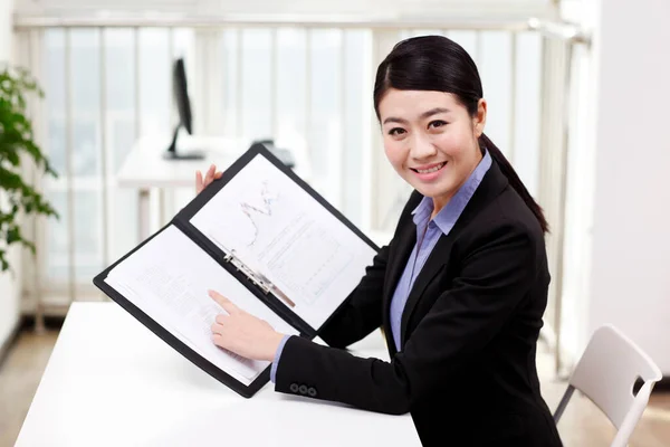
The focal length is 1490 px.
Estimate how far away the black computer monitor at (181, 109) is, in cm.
431.9
